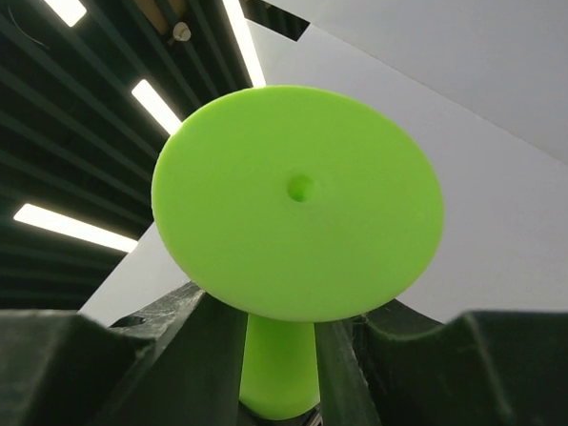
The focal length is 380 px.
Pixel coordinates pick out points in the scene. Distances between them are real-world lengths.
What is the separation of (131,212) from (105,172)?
0.48 m

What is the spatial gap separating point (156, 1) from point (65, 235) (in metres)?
1.43

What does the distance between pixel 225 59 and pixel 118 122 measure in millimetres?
898

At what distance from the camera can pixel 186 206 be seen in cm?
8.5

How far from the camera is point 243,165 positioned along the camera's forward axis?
9.0cm

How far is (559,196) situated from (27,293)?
8.614ft

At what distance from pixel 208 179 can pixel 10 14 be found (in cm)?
184.4

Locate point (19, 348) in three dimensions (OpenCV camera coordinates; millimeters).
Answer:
(-23, 12, 32)

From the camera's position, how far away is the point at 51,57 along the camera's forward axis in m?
1.62

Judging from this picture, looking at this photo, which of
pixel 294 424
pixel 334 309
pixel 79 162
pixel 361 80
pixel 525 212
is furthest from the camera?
pixel 79 162

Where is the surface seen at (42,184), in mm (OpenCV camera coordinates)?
(-1262, -150, 1945)

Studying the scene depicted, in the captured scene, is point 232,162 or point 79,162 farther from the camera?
point 79,162

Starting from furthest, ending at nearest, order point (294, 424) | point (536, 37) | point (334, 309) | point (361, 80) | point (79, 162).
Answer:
point (79, 162)
point (361, 80)
point (536, 37)
point (294, 424)
point (334, 309)

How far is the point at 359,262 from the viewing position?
82 mm

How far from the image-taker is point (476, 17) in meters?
0.57

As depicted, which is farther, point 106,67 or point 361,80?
point 106,67

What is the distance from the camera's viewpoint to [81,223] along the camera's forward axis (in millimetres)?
2214

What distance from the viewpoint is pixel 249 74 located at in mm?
2819

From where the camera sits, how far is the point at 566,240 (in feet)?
2.27

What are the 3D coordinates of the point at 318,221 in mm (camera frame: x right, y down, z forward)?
(8, 2, 85)

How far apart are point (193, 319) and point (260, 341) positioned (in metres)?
0.09

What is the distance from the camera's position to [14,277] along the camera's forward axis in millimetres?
2104

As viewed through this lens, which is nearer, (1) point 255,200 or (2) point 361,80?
(1) point 255,200
